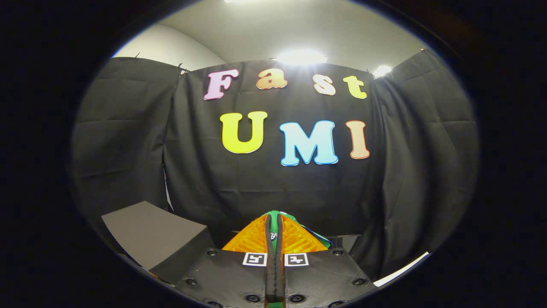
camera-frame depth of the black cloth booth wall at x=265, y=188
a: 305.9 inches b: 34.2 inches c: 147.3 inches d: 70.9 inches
b: 34.2 inches
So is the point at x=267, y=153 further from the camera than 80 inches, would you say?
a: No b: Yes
a: No
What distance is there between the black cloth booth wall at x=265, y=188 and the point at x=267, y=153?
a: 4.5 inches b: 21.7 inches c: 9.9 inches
c: 9.9 inches
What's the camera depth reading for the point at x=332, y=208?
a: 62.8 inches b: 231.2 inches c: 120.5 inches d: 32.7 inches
d: 32.7 inches
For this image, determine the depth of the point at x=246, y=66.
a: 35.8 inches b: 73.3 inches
a: 35.8 inches
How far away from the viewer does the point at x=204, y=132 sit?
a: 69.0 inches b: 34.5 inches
b: 34.5 inches
